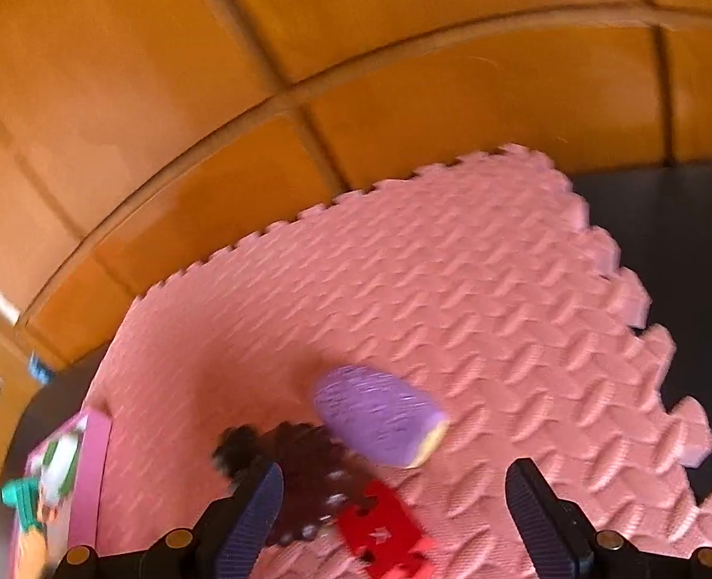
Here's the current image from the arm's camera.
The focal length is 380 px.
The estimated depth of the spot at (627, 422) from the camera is 13 centimetres.
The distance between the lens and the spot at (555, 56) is 28 centimetres.
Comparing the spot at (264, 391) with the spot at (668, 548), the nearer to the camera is the spot at (668, 548).
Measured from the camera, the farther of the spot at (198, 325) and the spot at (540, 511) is the spot at (198, 325).
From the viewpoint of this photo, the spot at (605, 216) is 24 centimetres away.
